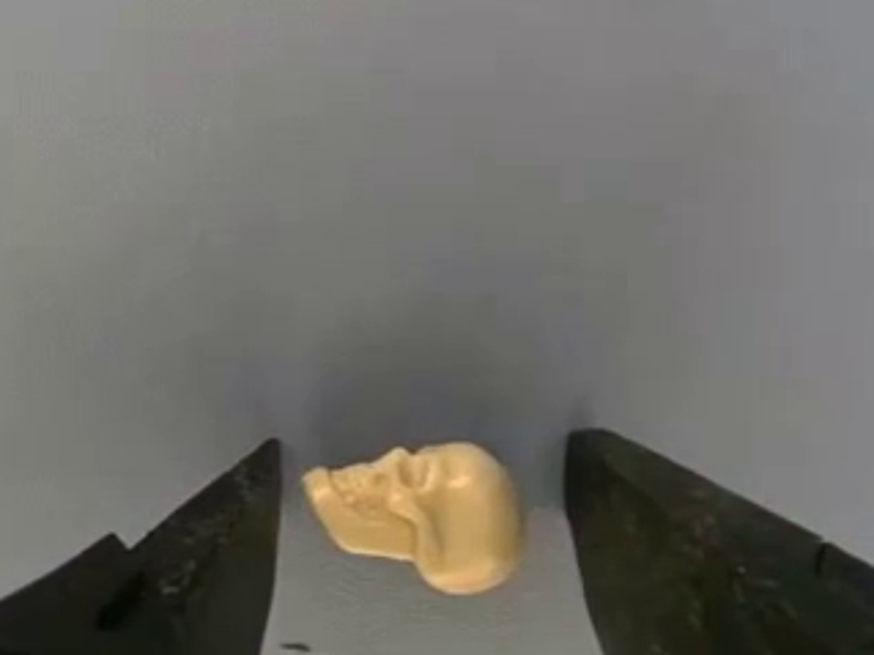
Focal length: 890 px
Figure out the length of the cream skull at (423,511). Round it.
~2 cm.
